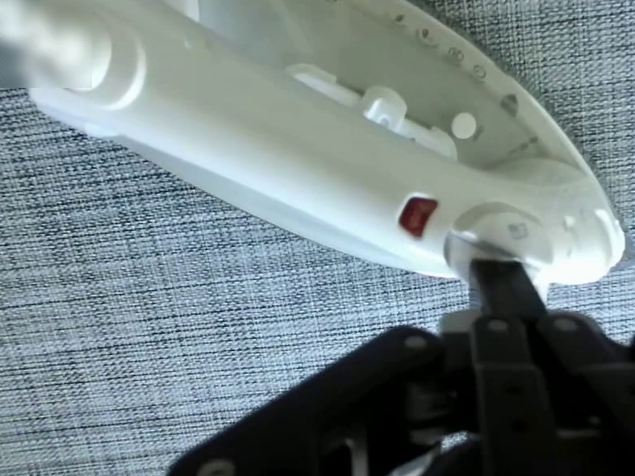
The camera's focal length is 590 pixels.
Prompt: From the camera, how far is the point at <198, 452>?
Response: 9.4 centimetres

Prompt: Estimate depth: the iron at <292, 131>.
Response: 15.8 centimetres

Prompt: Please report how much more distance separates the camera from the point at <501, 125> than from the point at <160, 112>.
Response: 7.5 centimetres

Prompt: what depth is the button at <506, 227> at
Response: 16.4 centimetres

